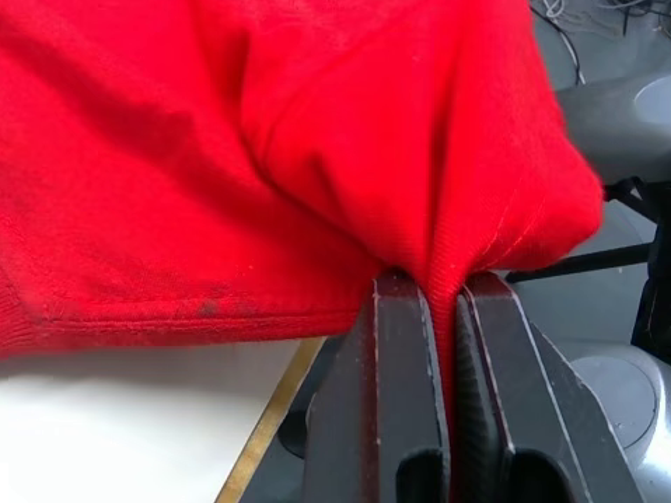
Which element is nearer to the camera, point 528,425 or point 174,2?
point 528,425

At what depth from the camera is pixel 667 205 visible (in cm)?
32.4

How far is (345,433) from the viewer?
62 mm

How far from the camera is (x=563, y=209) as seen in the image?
9.1cm

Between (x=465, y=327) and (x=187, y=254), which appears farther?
(x=187, y=254)

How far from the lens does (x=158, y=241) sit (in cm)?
11.6

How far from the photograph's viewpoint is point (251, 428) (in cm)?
12.2

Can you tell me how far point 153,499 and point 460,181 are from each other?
91 millimetres

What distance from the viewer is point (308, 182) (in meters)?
0.103

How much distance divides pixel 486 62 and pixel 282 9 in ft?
0.177

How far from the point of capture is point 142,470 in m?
0.118

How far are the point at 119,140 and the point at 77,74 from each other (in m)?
0.022

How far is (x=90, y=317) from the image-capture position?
11.2 centimetres

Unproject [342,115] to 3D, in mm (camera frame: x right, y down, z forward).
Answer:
(1, -25, 101)

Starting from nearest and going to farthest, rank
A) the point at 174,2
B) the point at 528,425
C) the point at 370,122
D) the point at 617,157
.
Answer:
the point at 528,425 < the point at 370,122 < the point at 174,2 < the point at 617,157

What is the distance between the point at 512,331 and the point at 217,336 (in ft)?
0.203

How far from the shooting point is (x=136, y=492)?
0.384 feet

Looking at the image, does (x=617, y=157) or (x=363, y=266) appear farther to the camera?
(x=617, y=157)

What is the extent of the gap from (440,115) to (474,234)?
0.084 ft

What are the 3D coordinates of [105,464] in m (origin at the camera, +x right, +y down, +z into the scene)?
(-0.047, 0.044, 0.117)

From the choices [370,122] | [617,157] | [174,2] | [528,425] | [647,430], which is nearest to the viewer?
[528,425]

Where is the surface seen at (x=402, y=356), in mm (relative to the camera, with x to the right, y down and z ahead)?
(8, 13, 67)

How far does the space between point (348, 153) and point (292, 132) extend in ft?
0.052
